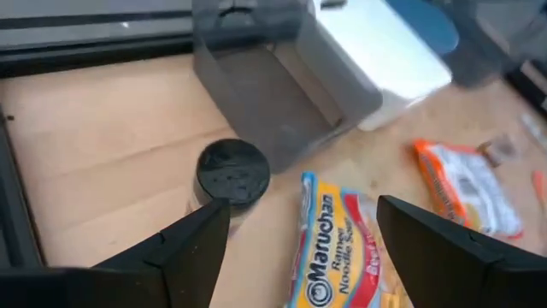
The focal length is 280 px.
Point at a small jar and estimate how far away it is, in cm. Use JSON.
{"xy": [232, 169], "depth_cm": 16.5}
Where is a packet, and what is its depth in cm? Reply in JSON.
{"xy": [472, 204], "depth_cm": 32.7}
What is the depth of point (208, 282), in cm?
8.4
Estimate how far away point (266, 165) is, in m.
0.172
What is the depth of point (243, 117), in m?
0.285
